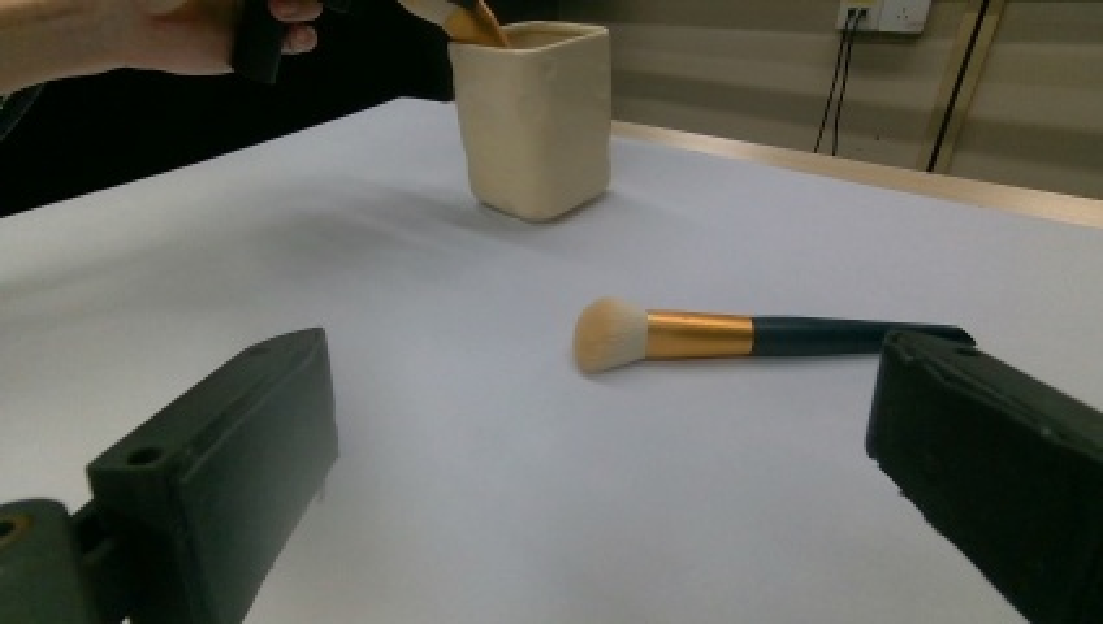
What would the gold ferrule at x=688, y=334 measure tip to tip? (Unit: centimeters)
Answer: about 4.5 centimeters
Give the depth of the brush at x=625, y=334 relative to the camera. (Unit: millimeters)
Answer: about 243 millimeters
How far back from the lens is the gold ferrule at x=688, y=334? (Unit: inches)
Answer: about 9.7 inches
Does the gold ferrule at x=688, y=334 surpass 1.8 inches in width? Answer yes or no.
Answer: no
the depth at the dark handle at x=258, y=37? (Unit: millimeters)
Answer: about 340 millimeters
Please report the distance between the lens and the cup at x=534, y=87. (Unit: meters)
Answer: about 0.319 meters
